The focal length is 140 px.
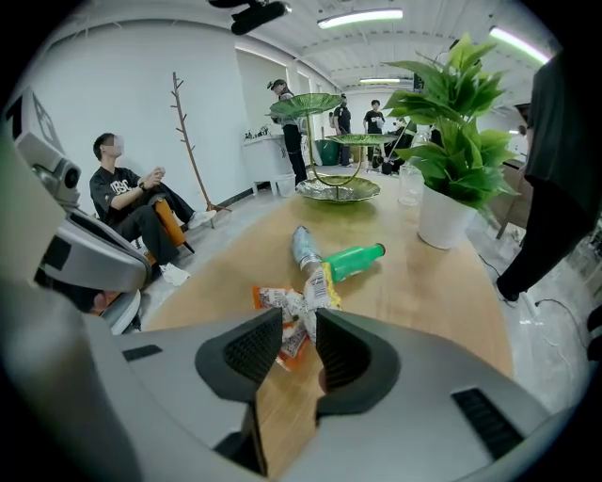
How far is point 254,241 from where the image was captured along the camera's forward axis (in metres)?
0.286

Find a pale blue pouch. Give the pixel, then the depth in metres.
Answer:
(304,246), 0.207 metres

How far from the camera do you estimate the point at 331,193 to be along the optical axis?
0.427 meters

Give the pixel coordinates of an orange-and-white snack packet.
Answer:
(292, 303)

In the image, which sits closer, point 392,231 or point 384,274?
point 384,274

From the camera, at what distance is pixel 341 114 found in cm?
247.0

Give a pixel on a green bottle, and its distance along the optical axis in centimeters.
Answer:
(353, 262), 17.2 centimeters

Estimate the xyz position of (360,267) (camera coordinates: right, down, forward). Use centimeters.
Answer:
(7.8, 3.7, 17.2)

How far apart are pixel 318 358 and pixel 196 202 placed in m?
2.009

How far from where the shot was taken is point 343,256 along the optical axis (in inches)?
6.95

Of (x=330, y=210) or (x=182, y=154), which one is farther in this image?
(x=182, y=154)

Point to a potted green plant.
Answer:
(450,189)

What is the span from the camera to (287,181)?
1.698 meters

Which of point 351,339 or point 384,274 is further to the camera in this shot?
point 384,274

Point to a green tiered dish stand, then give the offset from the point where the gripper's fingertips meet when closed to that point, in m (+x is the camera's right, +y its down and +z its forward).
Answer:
(338, 189), offset (0.128, -0.209, 0.317)

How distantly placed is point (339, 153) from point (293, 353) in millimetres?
3982

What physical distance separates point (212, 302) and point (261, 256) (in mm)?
109

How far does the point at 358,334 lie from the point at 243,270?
201 millimetres

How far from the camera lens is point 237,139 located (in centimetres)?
170.2

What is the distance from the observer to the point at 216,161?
158.4 centimetres

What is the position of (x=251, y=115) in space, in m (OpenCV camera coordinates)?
(-0.755, -1.959, 1.761)

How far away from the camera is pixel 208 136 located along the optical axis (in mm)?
1369
